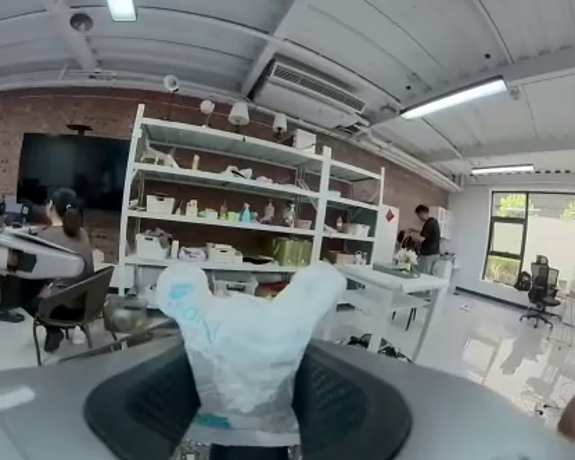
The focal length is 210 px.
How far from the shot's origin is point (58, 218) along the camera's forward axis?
2.405 feet

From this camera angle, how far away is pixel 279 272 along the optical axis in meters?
2.730

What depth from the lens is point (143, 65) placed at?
68.42 inches

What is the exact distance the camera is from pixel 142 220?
192.3 cm

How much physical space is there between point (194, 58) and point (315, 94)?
1430 millimetres

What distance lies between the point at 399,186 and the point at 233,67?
11.221ft

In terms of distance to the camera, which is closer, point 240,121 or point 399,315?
point 240,121

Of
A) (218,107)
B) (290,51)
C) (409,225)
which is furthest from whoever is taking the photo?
(409,225)

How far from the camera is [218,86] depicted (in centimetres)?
234.2

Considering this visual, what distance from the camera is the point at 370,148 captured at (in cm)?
320.0

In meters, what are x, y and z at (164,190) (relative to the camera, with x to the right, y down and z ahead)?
(-1.355, -0.453, 2.029)

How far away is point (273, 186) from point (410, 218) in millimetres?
3296

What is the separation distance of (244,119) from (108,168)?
1.373 meters

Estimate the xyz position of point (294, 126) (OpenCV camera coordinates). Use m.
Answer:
(0.123, -1.388, 2.666)

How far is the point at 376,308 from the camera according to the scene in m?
1.375

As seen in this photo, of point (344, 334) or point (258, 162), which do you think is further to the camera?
point (258, 162)

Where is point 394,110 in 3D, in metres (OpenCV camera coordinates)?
(1.203, -1.295, 2.047)

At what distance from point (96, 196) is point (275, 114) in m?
2.204

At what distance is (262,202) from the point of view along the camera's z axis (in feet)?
8.436

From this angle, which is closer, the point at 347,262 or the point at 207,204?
the point at 207,204

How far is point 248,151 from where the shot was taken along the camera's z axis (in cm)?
223.0

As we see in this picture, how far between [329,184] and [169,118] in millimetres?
2260

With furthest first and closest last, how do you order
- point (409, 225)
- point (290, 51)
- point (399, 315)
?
1. point (409, 225)
2. point (399, 315)
3. point (290, 51)
